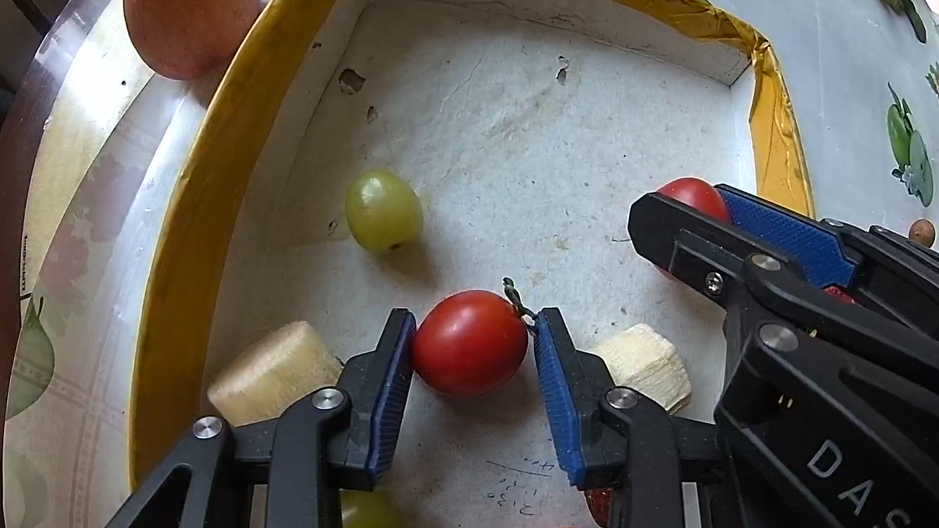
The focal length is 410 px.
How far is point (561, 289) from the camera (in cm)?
13.7
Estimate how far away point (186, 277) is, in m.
0.093
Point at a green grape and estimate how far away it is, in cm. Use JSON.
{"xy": [384, 214], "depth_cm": 12.0}
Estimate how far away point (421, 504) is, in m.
0.111
